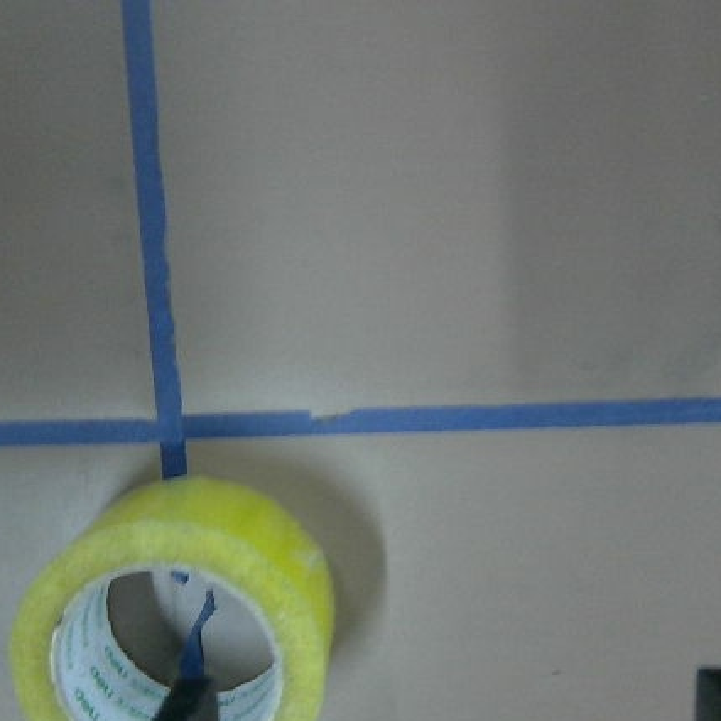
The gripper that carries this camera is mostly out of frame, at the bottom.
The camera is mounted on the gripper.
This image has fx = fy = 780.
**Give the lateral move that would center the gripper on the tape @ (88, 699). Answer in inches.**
It comes to 5.0 inches left.

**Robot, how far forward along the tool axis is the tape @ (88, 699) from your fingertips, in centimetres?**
About 12.2 centimetres.

